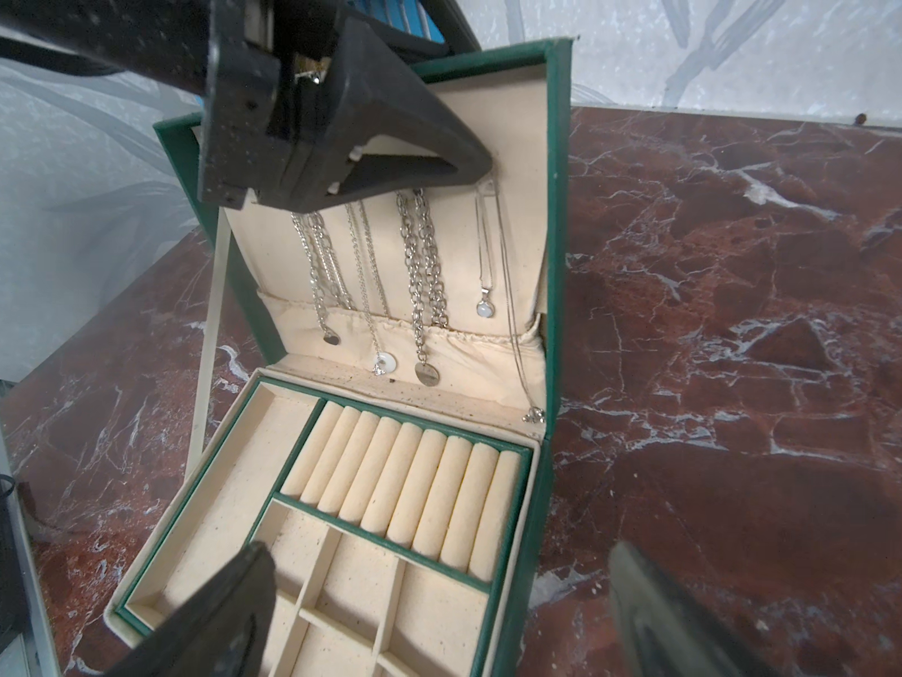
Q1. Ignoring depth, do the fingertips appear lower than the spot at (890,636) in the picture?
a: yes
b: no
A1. b: no

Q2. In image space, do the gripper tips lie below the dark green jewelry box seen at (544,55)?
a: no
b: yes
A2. b: yes

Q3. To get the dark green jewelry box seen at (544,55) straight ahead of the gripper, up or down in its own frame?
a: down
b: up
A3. b: up

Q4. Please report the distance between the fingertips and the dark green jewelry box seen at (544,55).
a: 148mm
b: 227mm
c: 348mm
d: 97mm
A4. a: 148mm

